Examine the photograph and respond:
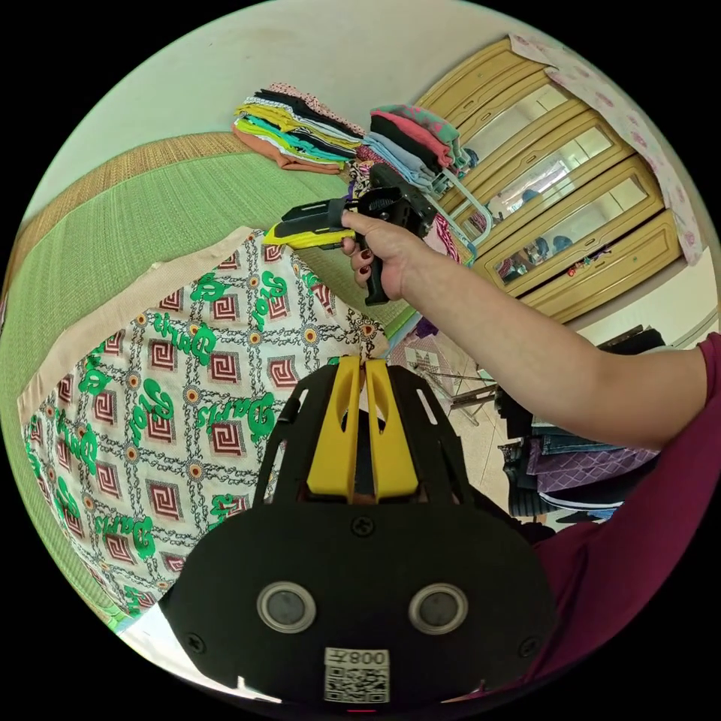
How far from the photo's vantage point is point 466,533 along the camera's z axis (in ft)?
0.140

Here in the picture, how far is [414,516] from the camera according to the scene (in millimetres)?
48

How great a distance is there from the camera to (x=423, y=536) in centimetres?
4.4

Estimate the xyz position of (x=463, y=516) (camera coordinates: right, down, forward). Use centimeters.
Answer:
(2.8, 4.3, 4.7)

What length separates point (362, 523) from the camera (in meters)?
0.048

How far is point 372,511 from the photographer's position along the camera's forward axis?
0.165 ft

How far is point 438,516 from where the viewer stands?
4.8 cm

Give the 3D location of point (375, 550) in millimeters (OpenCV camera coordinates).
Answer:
(3, 47, 41)

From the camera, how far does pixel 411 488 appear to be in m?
0.061

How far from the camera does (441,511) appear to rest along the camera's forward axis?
1.94 inches

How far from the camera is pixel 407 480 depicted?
6.4 centimetres

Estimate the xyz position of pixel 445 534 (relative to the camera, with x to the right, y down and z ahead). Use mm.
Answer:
(22, 46, 44)
